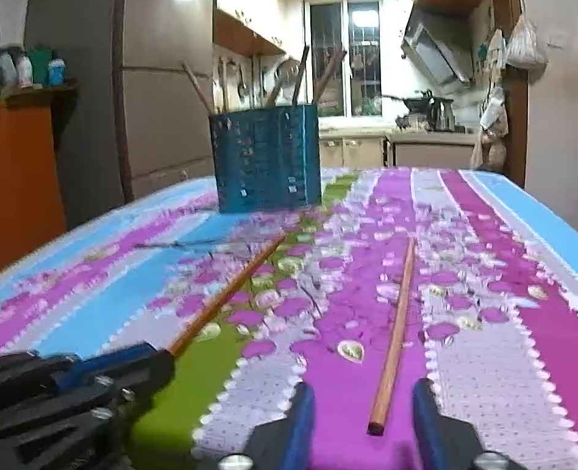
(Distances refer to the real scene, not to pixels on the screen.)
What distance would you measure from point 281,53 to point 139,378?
3780mm

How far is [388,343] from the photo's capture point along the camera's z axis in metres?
0.186

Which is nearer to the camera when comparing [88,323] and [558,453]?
[558,453]

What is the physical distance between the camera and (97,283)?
0.332 meters

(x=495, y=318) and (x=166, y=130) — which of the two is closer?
(x=495, y=318)

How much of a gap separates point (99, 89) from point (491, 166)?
1.565m

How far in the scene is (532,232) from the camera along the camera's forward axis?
34.4 centimetres

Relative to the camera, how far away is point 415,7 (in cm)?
198.5

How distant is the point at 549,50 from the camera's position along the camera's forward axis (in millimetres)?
1191

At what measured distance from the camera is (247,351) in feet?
0.643

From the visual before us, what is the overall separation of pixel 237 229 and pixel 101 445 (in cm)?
34.5

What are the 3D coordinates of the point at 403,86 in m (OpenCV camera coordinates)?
(1.040, -1.487, 3.353)

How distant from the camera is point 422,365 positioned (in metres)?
0.164

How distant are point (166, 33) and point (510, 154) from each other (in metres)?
1.466

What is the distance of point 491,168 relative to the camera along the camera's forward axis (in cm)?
147.9

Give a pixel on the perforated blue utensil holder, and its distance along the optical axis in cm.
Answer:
(267, 157), 47.8 cm

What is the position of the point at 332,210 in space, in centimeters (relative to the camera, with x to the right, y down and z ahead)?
(5.5, -3.2, 47.5)

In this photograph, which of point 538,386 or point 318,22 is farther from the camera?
point 318,22
